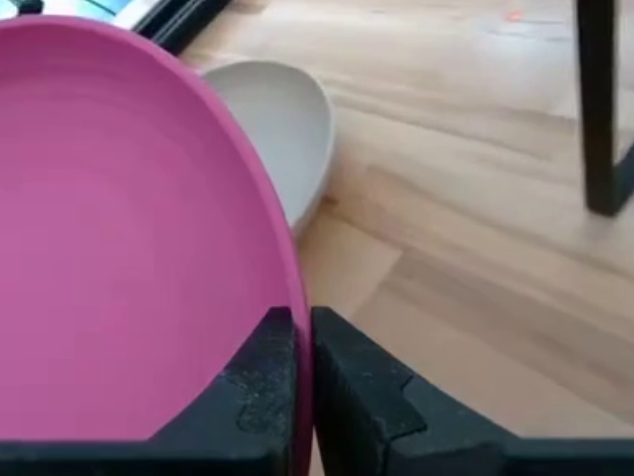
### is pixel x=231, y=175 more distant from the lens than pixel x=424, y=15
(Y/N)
N.

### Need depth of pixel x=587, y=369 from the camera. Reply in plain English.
It's about 19.6cm away.

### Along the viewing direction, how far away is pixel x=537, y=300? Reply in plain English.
The depth is 21.6cm.

